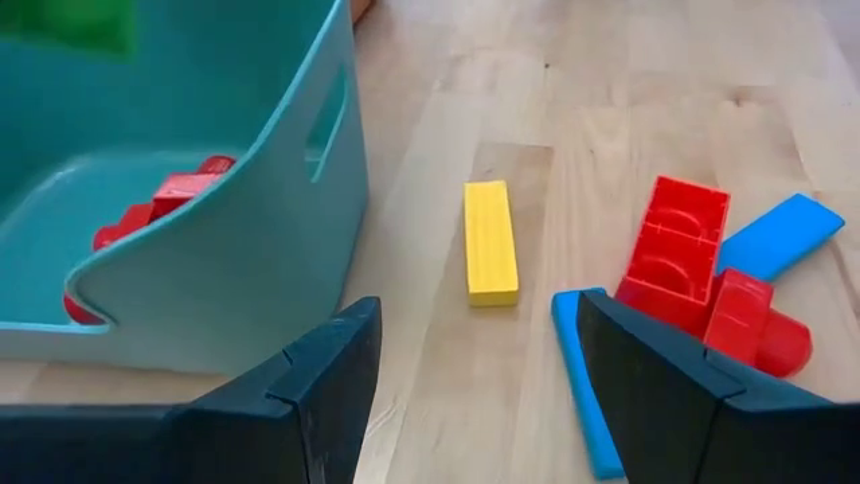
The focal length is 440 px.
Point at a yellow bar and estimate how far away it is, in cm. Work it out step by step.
Location: (491, 242)
Opposite edges: (464, 245), (513, 243)
Apparent span = √((513 − 464)² + (245 − 243)²) = 49 px
True span ≈ 2.5 cm
Distance from the camera = focal length × true span ÷ apparent span = 440 × 2.5 ÷ 49 = 22.4 cm
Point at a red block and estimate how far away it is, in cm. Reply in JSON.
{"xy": [679, 256], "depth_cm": 17.8}
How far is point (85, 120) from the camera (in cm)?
28.8
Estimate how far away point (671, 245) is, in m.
0.180
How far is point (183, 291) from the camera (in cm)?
12.6
